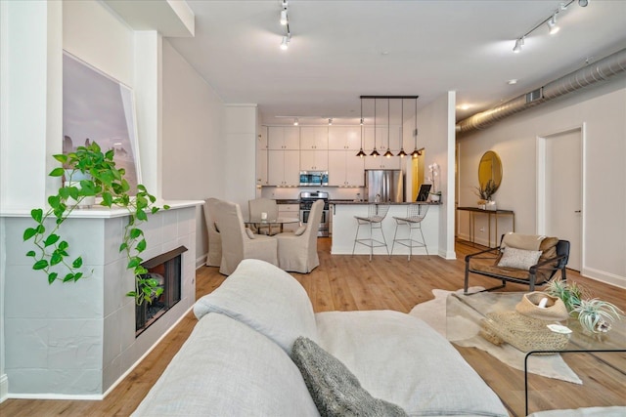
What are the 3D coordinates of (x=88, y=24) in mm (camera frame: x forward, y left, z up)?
(2379, 1639, 1342)

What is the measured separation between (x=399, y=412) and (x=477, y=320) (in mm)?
1506

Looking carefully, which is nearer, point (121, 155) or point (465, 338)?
point (465, 338)

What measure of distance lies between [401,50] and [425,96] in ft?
6.93

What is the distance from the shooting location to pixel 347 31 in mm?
3490

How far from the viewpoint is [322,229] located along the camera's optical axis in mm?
8523

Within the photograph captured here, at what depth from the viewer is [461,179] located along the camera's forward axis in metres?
8.16

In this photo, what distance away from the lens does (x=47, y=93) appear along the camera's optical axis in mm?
1818

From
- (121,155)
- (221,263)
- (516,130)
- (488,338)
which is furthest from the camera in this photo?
(516,130)

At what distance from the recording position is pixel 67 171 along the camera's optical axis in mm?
2055

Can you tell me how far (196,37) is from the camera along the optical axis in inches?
143

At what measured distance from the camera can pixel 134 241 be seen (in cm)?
218

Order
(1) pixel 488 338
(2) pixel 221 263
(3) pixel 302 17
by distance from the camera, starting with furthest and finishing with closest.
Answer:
1. (2) pixel 221 263
2. (3) pixel 302 17
3. (1) pixel 488 338

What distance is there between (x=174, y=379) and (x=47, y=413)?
173 cm

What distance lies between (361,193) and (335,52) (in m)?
5.16

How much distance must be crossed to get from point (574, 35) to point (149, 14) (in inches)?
170

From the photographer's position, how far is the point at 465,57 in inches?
163

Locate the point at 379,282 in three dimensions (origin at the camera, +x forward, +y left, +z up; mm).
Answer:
(4184, -848, -954)

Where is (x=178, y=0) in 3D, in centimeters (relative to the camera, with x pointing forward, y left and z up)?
(282, 116, 180)

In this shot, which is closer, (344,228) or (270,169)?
(344,228)

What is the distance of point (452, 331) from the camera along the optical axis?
2.21 meters

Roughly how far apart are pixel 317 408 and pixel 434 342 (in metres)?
0.92
